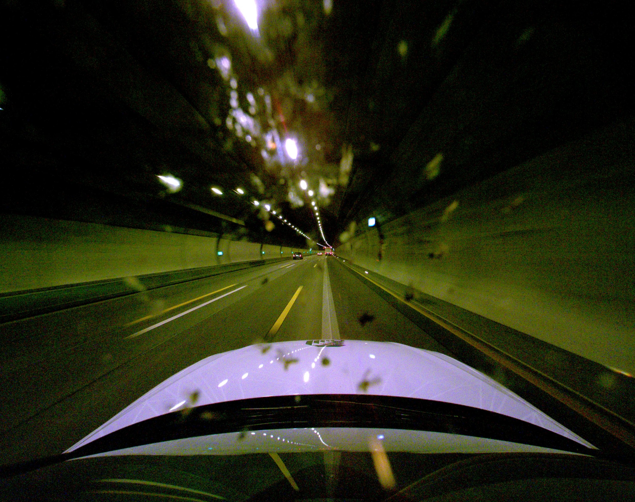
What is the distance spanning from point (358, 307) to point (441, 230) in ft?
12.1

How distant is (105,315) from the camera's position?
233 inches

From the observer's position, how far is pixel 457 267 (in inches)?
256

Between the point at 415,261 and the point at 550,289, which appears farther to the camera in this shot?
the point at 415,261

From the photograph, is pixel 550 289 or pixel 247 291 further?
pixel 247 291

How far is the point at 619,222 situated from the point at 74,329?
30.3 feet

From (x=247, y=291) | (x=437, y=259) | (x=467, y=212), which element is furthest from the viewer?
(x=247, y=291)

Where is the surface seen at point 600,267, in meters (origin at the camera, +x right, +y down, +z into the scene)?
(3.71, 0.24, 3.16)

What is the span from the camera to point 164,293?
9.20 metres

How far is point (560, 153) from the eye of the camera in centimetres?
358

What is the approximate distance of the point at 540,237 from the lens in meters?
4.09

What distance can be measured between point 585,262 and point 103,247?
60.5 ft

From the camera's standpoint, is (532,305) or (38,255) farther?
(38,255)

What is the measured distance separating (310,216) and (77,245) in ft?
113

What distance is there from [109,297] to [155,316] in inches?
145

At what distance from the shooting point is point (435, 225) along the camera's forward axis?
7861mm

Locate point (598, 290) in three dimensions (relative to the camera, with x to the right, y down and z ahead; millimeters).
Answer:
(3663, 534, 3146)

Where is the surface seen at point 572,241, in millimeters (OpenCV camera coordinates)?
(3757, -125, 3568)

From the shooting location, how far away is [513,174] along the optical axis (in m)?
4.47

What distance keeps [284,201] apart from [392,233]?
19.6 meters

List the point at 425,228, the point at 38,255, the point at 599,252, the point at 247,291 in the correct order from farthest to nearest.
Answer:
the point at 38,255, the point at 247,291, the point at 425,228, the point at 599,252

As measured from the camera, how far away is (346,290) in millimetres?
9445

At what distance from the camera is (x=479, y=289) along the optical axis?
539 cm
